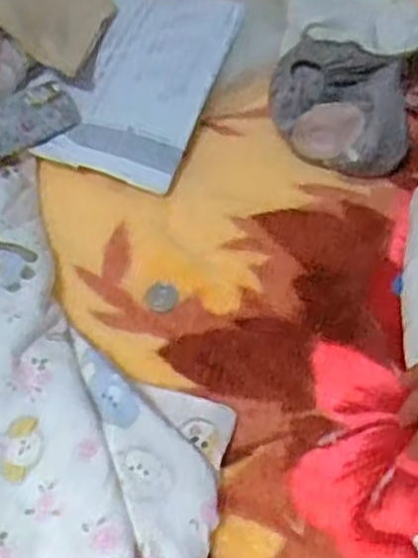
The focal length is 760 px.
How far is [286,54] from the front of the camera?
653 millimetres

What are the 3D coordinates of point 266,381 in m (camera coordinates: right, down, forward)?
(0.040, 0.071, 0.522)

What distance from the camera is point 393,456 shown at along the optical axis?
0.489 meters

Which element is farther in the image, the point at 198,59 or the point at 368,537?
the point at 198,59

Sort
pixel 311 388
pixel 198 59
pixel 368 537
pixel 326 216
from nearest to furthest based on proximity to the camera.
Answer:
pixel 368 537, pixel 311 388, pixel 326 216, pixel 198 59

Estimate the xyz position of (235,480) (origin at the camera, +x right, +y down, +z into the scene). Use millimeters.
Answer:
(17, 130, 481)

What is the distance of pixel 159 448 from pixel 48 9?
405 mm

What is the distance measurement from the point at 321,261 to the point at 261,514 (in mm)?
200

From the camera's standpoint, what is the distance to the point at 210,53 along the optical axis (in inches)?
28.26

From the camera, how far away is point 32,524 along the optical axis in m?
0.434

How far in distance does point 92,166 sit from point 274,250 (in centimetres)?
16.2

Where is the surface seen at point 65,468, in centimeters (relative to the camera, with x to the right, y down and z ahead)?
(-8.5, 11.3, 45.2)

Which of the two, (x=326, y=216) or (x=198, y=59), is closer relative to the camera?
(x=326, y=216)

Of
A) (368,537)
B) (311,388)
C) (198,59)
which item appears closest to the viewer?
(368,537)

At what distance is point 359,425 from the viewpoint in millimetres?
502

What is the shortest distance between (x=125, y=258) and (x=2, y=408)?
0.162 m

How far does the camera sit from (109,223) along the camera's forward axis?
0.594m

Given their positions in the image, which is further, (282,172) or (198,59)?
(198,59)

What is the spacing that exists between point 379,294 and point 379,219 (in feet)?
0.235

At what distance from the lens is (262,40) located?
27.16 inches

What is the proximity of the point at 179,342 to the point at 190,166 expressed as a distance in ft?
0.550

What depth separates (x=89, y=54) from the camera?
66.0 centimetres

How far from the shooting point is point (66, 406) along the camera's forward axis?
47.3 centimetres
